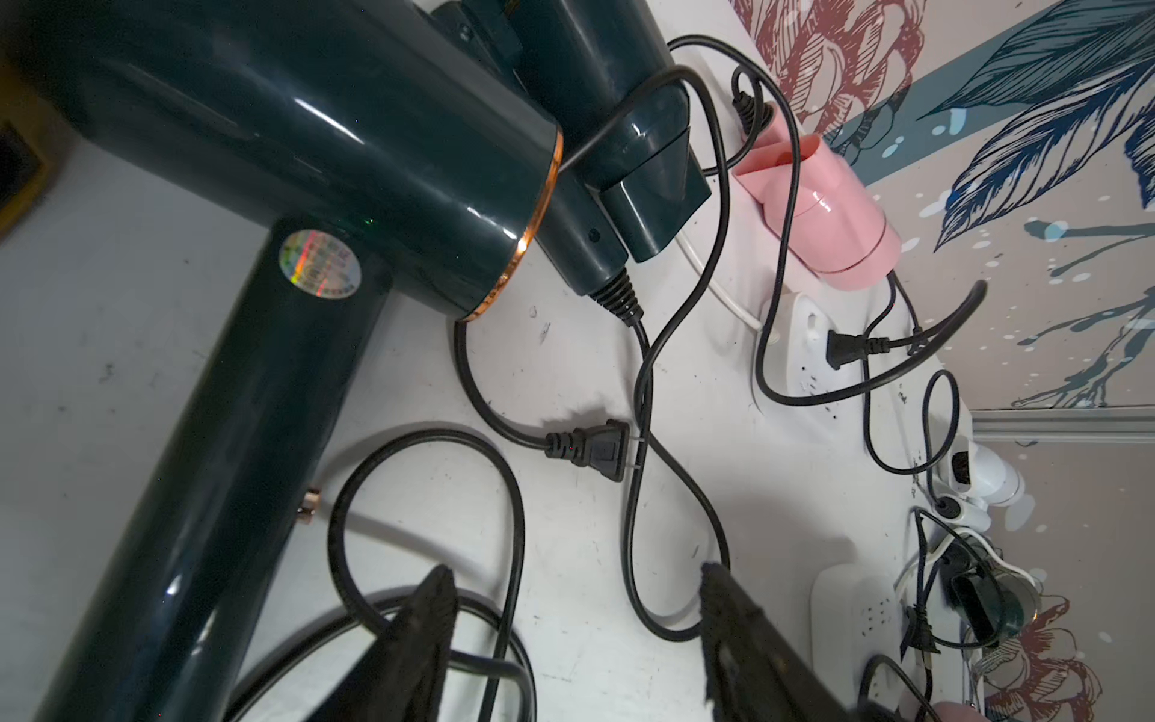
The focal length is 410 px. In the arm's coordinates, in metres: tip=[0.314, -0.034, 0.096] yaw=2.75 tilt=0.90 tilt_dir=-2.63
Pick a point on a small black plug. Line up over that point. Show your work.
Small black plug: at (595, 447)
Where the gripper would land: (442, 523)
Error right in the picture ~ 0.069 m
Error up in the picture ~ 0.027 m
Picture right, in the arm's axes = (cos(yaw), sin(yaw)) = (cos(2.75), sin(2.75)) = (-0.924, 0.382)
Picture up, in the arm's axes = (-sin(yaw), cos(yaw)) = (-0.382, -0.924)
Move = error right * picture right + error up * picture up = 0.069 * (-0.924, 0.382) + 0.027 * (-0.382, -0.924) = (-0.074, 0.001) m
New position = tip + move = (0.314, -0.034) + (-0.074, 0.001) = (0.240, -0.033) m
Length of the move = sqrt((-0.074)**2 + 0.001**2) = 0.074 m
Lined up already (within 0.02 m)? 0.074 >= 0.02, so no
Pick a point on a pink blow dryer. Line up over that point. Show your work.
Pink blow dryer: at (844, 239)
Where the gripper would land: (442, 523)
Error right in the picture ~ 0.293 m
Error up in the picture ~ 0.177 m
Picture right, in the arm's axes = (cos(yaw), sin(yaw)) = (cos(2.75), sin(2.75)) = (-0.924, 0.382)
Picture up, in the arm's axes = (-sin(yaw), cos(yaw)) = (-0.382, -0.924)
Move = error right * picture right + error up * picture up = 0.293 * (-0.924, 0.382) + 0.177 * (-0.382, -0.924) = (-0.338, -0.052) m
New position = tip + move = (0.314, -0.034) + (-0.338, -0.052) = (-0.024, -0.086) m
Length of the move = sqrt((-0.338)**2 + (-0.052)**2) = 0.342 m
Lined up already (within 0.02 m)? 0.342 >= 0.02, so no
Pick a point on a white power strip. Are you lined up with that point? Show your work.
White power strip: at (856, 610)
Where the gripper would land: (442, 523)
Error right in the picture ~ 0.299 m
Error up in the picture ~ -0.085 m
Picture right, in the arm's axes = (cos(yaw), sin(yaw)) = (cos(2.75), sin(2.75)) = (-0.924, 0.382)
Picture up, in the arm's axes = (-sin(yaw), cos(yaw)) = (-0.382, -0.924)
Move = error right * picture right + error up * picture up = 0.299 * (-0.924, 0.382) + (-0.085) * (-0.382, -0.924) = (-0.244, 0.193) m
New position = tip + move = (0.314, -0.034) + (-0.244, 0.193) = (0.070, 0.159) m
Length of the move = sqrt((-0.244)**2 + 0.193**2) = 0.311 m
Lined up (within 0.02 m)? 0.311 >= 0.02, so no
